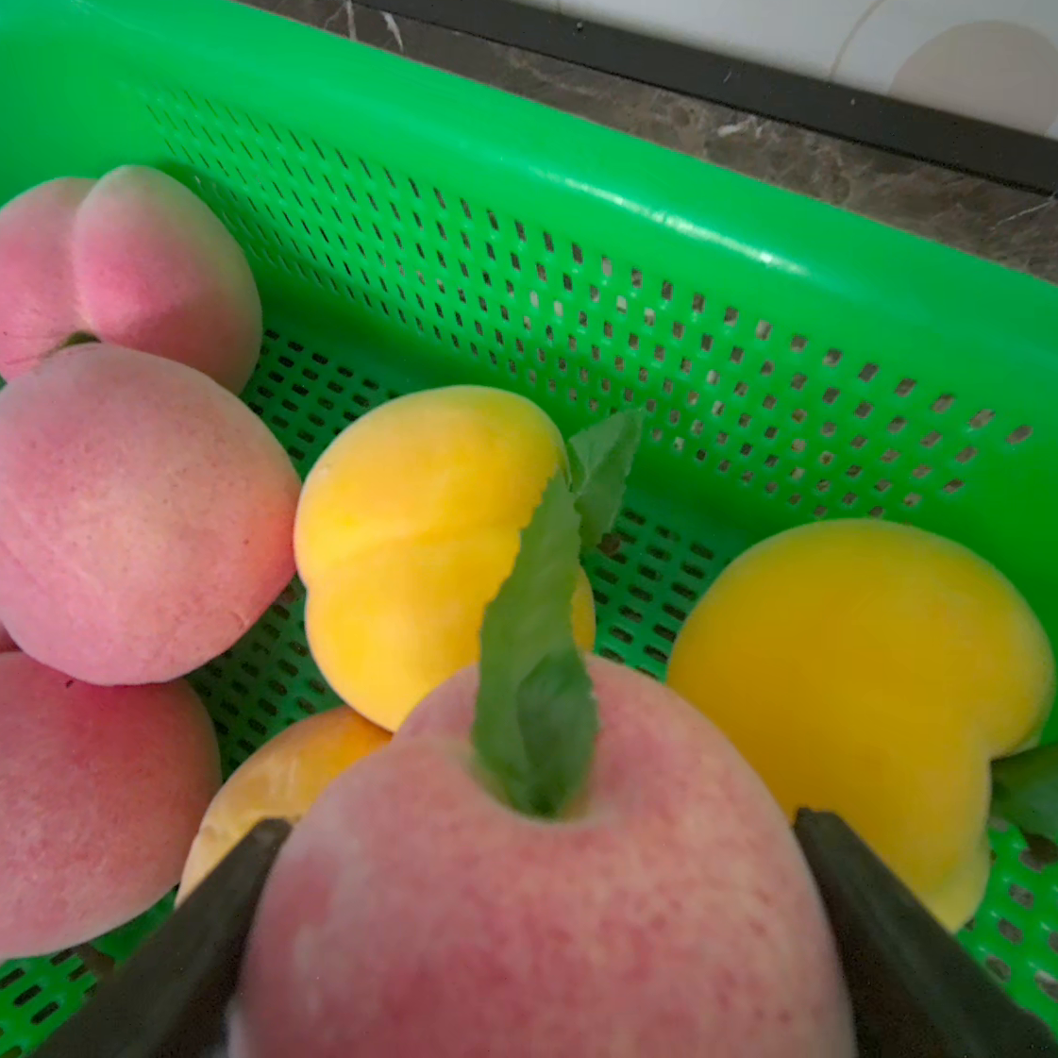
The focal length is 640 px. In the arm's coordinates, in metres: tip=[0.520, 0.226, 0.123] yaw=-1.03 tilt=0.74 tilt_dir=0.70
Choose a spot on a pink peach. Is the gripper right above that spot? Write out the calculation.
Pink peach: pixel (528, 934)
Where the gripper would land: (550, 848)
Error right in the picture ≈ 0.003 m
Error up in the picture ≈ 0.002 m
Picture right, in the arm's axes = (cos(yaw), sin(yaw)) = (cos(-1.03), sin(-1.03)) = (0.515, -0.857)
Picture up, in the arm's axes = (-sin(yaw), cos(yaw)) = (0.857, 0.515)
Move = error right × picture right + error up × picture up = 0.003 × (0.515, -0.857) + 0.002 × (0.857, 0.515) = (0.003, -0.002) m
Goal = tip + move = (0.520, 0.226) + (0.003, -0.002) = (0.523, 0.224) m
Length of the move = √(0.003² + (-0.002)²) = 0.004 m
Lined up (within 0.02 m)? 0.004 < 0.02, so yes
